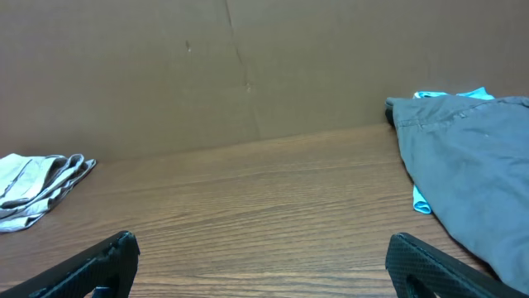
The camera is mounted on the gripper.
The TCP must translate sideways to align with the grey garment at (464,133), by 0.300m to the right.
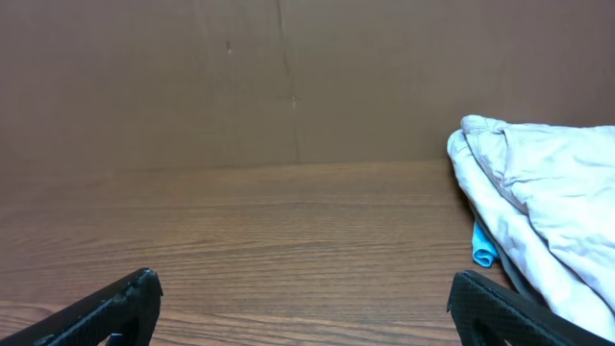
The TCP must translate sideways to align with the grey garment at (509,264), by 0.202m to the right.
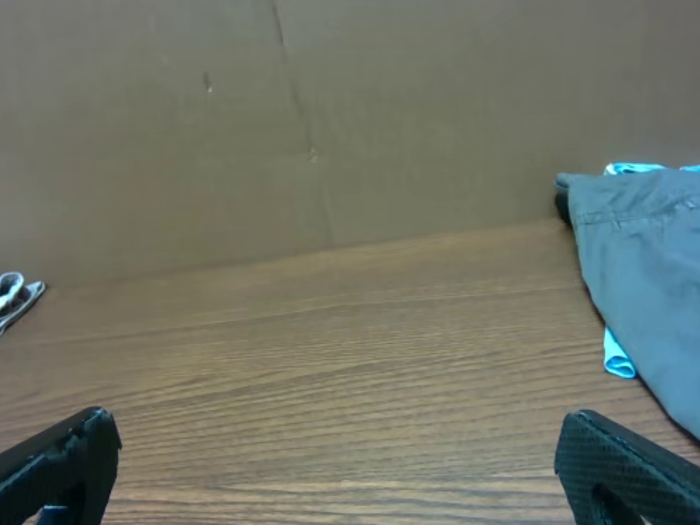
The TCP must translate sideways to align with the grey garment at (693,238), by 0.302m to the right.
